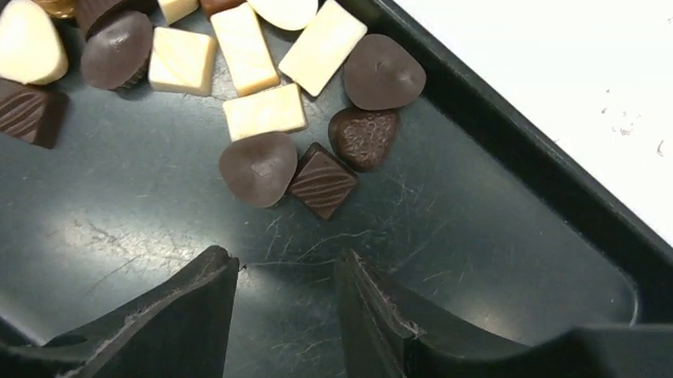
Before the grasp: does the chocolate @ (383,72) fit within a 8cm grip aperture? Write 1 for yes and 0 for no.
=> 1
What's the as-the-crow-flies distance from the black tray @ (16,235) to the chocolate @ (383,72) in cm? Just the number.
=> 18.6
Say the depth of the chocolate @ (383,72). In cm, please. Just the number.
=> 19.0
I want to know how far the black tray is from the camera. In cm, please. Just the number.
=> 21.7
